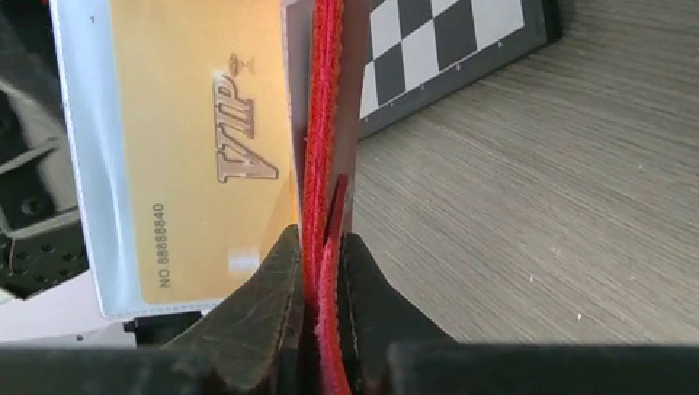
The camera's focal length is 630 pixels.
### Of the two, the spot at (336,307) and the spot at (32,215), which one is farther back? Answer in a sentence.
Out of the spot at (336,307) and the spot at (32,215), the one further from the camera is the spot at (32,215).

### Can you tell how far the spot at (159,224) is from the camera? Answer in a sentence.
In this image, the depth of the spot at (159,224) is roughly 5.5 inches.

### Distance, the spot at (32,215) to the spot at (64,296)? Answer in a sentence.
The straight-line distance between the spot at (32,215) and the spot at (64,296) is 26.0 inches.

